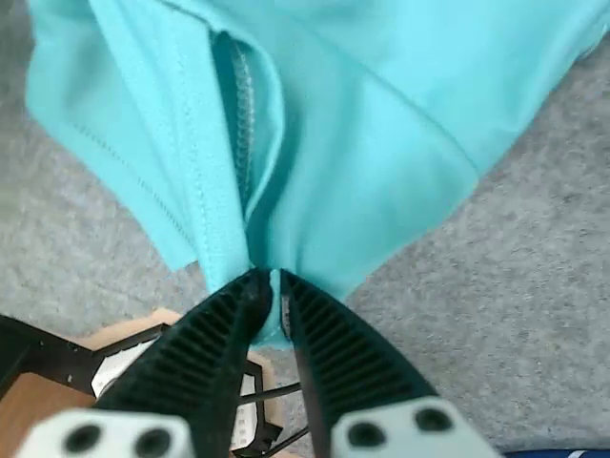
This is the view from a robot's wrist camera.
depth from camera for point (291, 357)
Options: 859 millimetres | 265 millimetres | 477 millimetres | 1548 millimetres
265 millimetres
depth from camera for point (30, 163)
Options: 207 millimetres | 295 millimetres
207 millimetres
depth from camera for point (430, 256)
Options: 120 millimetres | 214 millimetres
214 millimetres
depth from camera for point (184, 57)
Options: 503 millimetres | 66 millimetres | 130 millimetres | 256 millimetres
130 millimetres
